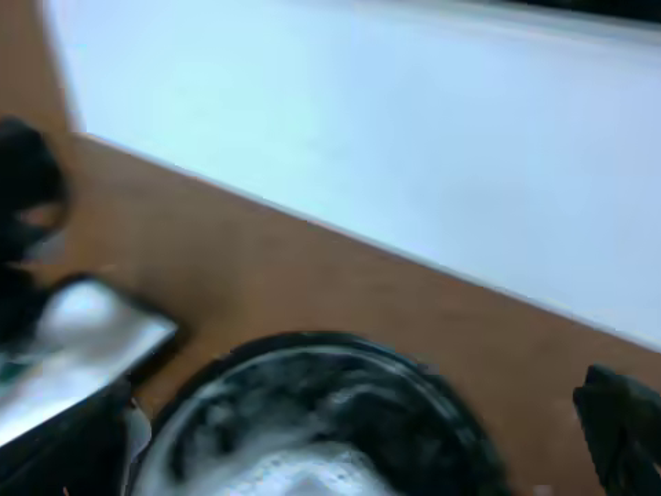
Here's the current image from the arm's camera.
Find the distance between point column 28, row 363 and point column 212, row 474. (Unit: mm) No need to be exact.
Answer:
244
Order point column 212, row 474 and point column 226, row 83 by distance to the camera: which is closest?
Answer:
point column 212, row 474
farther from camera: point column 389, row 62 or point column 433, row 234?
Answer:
point column 433, row 234
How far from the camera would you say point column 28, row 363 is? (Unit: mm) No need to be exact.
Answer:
498
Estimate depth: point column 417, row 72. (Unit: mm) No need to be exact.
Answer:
574
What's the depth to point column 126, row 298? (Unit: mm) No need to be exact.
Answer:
584
